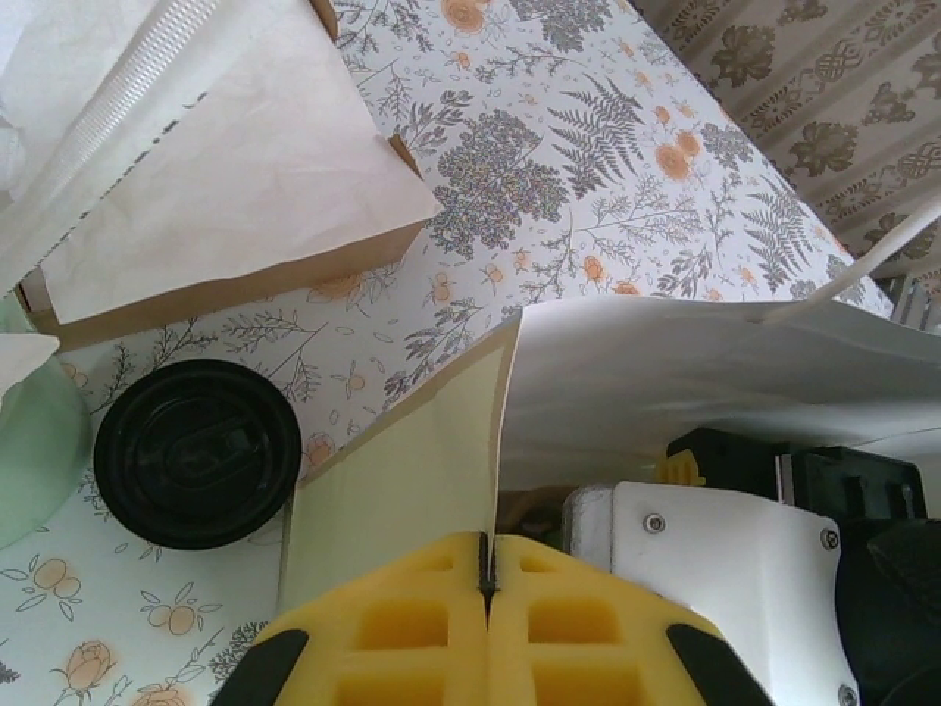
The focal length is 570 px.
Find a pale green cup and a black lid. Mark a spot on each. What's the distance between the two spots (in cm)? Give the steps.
Pale green cup: at (44, 412), depth ≈ 20.0 cm
Black lid: at (197, 447), depth ≈ 28.6 cm
Difference in the image plane ≈ 2.9 cm
Depth difference = 28.6 - 20.0 = 8.6 cm
Straight-line distance = √(difference in the image plane² + depth difference²) = √(2.9² + 8.6²) = 9.1 cm
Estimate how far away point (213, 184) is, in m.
0.301
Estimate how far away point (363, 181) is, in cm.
33.5
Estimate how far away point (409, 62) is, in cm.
45.1
